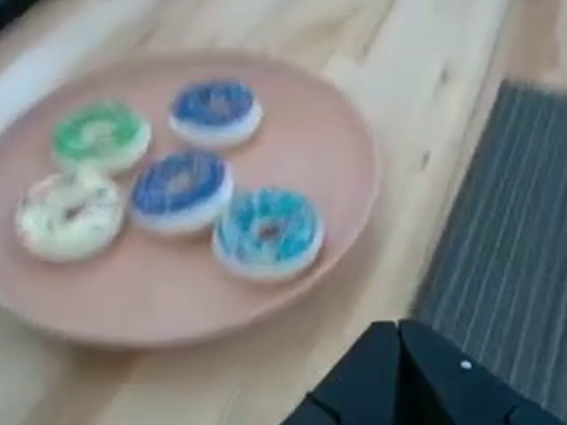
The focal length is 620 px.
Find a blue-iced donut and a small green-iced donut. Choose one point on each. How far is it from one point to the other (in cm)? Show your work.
Blue-iced donut: at (185, 183), depth ≈ 28.5 cm
Small green-iced donut: at (101, 136), depth ≈ 31.3 cm
Difference in the image plane ≈ 5.7 cm
Depth difference = 31.3 − 28.5 = 2.8 cm
Distance = √(difference in the image plane² + depth difference²) = √(5.7² + 2.8²) = 6.4 cm
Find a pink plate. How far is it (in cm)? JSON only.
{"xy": [147, 296], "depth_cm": 26.4}
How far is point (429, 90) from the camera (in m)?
0.371
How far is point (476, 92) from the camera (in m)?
0.370
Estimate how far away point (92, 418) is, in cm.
23.6
